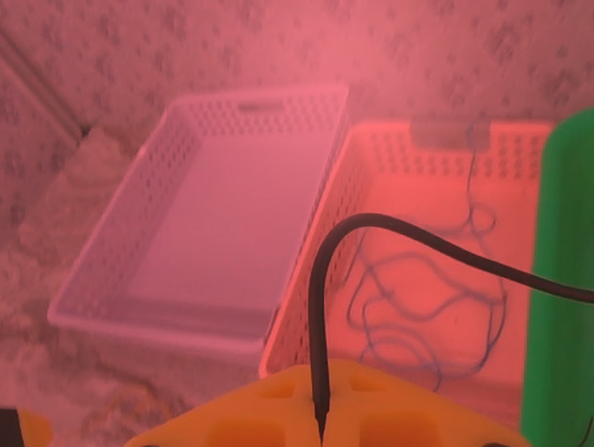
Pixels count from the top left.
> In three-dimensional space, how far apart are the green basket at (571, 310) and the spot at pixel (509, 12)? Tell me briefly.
Close to 302 mm.
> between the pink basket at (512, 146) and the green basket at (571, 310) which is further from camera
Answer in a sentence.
My answer is the pink basket.
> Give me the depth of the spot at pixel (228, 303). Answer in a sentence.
I'd estimate 567 mm.
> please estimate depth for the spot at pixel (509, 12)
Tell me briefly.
Roughly 506 mm.
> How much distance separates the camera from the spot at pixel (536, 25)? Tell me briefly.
Around 507 mm.
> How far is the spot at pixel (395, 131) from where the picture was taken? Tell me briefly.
Maybe 533 mm.
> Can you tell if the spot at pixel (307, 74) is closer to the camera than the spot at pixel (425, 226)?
No
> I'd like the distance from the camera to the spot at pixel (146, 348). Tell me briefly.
Depth: 569 mm.
